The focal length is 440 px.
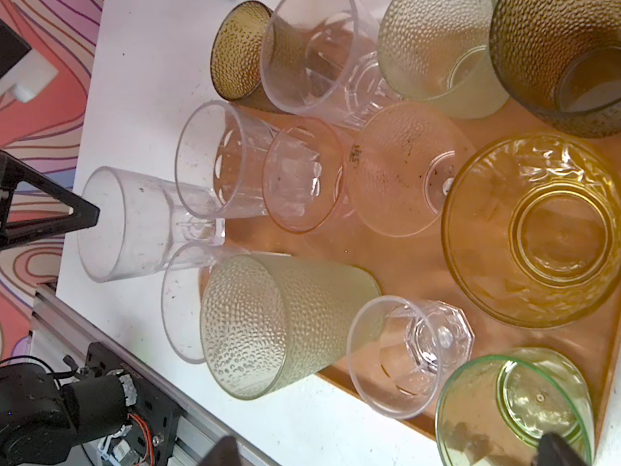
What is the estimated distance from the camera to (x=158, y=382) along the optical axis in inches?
20.99

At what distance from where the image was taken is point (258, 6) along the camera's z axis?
335mm

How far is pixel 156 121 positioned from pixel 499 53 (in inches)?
18.70

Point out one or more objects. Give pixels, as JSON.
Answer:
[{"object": "bright green glass", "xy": [515, 430]}, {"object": "amber-yellow glass", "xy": [537, 227]}]

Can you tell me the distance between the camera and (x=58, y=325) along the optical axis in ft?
2.341

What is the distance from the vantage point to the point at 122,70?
2.097ft

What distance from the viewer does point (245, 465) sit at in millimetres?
435

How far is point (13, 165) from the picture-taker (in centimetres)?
33.6

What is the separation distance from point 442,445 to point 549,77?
0.205 metres

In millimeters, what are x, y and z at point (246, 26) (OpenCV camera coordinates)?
(-48, -151, 344)

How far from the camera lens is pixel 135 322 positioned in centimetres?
57.8

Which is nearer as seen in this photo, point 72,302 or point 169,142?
point 169,142

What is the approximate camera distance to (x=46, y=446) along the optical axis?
1.587 ft

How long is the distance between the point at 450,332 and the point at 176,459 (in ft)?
1.180

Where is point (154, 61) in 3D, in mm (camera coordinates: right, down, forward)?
(-192, -205, 583)

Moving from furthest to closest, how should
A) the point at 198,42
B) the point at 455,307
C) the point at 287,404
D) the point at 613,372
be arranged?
the point at 198,42 > the point at 287,404 > the point at 455,307 > the point at 613,372

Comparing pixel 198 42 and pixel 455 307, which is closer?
pixel 455 307

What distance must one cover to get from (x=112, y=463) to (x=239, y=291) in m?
0.429
